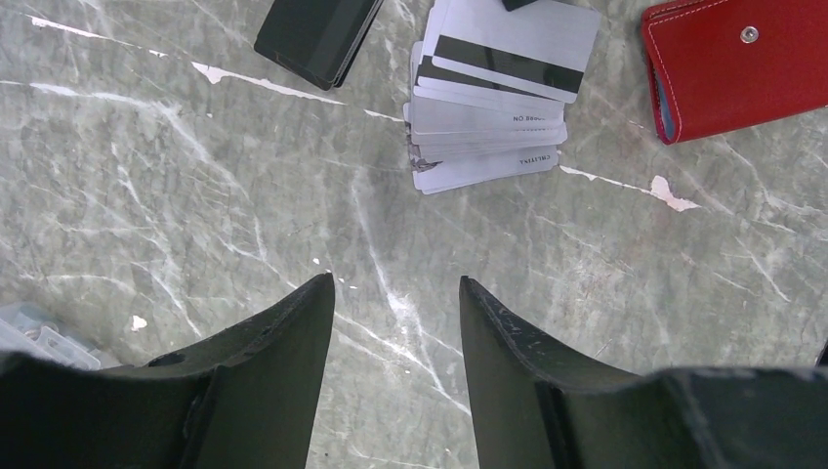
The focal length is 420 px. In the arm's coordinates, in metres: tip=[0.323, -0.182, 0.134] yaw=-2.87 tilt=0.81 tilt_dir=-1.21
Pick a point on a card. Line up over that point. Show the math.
Card: at (527, 54)
Spot straight below the gripper: (421, 248)
Offset right in the image ≈ 0.060 m
Offset up in the image ≈ 0.115 m
Image right, in the arm's axes = (cos(yaw), sin(yaw)) = (cos(-2.87), sin(-2.87)) = (-0.963, -0.268)
Image up, in the arm's axes = (-sin(yaw), cos(yaw)) = (0.268, -0.963)
Move = offset right × image right + offset up × image up = 0.060 × (-0.963, -0.268) + 0.115 × (0.268, -0.963) = (-0.027, -0.127) m
New position = tip + move = (0.323, -0.182) + (-0.027, -0.127) = (0.296, -0.309) m
Distance to move = √((-0.027)² + (-0.127)²) = 0.130 m
Already lined up (within 0.02 m)? 0.130 ≥ 0.02, so no
